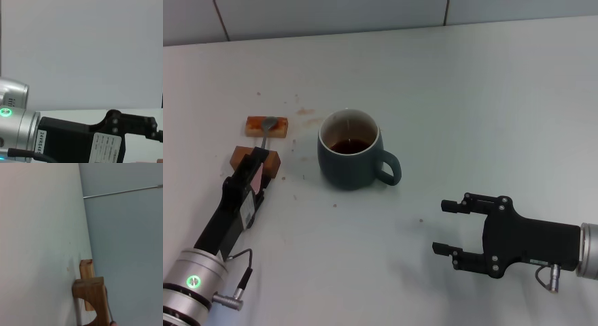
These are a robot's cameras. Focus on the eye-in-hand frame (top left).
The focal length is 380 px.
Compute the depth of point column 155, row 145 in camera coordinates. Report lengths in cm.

65.1cm

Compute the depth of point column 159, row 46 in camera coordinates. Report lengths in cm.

96.6cm

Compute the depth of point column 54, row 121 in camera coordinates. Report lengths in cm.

41.0cm

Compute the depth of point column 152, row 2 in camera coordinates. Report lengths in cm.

94.2cm

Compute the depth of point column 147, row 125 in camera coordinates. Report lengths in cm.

40.1cm

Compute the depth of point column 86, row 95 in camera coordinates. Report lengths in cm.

93.4cm

